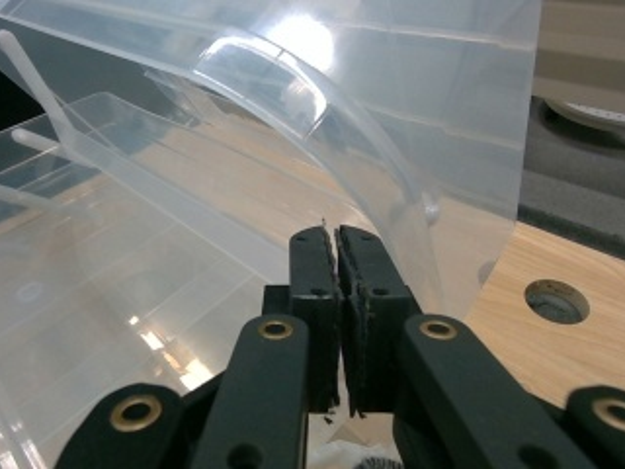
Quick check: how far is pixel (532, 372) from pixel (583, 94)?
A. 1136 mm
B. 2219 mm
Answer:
A.
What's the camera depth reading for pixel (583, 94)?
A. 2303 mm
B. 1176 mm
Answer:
B.
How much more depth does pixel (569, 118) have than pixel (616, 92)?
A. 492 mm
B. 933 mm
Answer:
A.
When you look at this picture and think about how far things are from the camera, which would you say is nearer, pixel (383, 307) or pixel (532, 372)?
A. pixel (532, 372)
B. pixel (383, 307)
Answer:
B.
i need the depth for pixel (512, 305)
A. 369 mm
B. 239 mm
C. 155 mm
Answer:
A.
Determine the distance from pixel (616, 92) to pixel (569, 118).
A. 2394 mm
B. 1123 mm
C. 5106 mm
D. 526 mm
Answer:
D.
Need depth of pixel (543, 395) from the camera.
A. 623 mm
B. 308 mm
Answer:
B.
